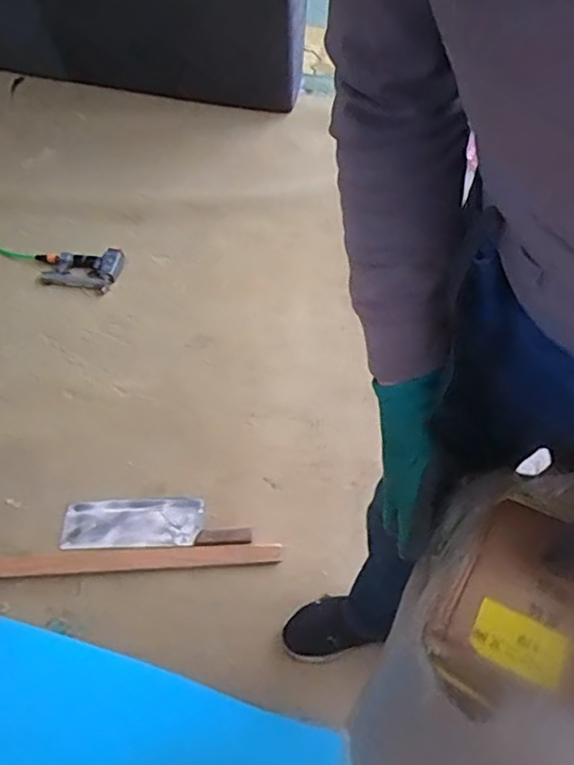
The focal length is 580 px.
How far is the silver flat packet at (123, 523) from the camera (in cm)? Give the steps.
Endpoints: (62, 525), (204, 521)
Actual size ≈ 30.6 cm
Size in the image = √((204 − 62)² + (525 − 521)²) = 142 px
Depth = focal length × actual size / size in the image = 580 × 30.6 / 142 = 125.0 cm
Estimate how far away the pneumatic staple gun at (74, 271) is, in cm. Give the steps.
Endpoints: (39, 276), (122, 269)
Actual size ≈ 22.9 cm
Size in the image = √((122 − 39)² + (276 − 269)²) = 83 px
Depth = focal length × actual size / size in the image = 580 × 22.9 / 83 = 160.0 cm
